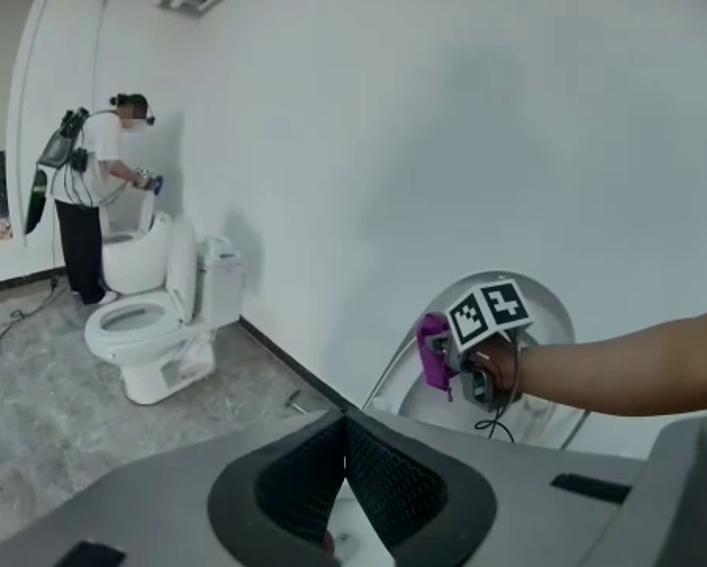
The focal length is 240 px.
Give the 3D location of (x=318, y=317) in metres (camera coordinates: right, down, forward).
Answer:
(-0.172, 0.166, 1.152)

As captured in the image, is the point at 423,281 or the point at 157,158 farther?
the point at 157,158

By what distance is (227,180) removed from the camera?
4.562ft

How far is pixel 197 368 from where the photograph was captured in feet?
3.583

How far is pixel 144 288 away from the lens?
1.457 meters

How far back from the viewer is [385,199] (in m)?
0.853

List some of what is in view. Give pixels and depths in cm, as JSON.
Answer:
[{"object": "marker cube", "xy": [488, 315], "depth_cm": 26.8}]

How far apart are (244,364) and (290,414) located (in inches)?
17.20

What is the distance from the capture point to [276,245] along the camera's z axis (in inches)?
48.42

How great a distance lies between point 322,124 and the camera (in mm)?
929

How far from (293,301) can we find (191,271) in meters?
0.538

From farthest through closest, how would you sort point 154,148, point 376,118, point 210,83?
point 154,148
point 210,83
point 376,118

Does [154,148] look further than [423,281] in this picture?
Yes

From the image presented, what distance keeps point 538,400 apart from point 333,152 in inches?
41.47

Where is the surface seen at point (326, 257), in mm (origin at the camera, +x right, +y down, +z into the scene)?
(-122, -117, 1058)

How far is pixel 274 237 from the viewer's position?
1227 mm

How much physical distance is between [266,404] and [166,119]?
266.1cm

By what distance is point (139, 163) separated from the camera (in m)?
1.634
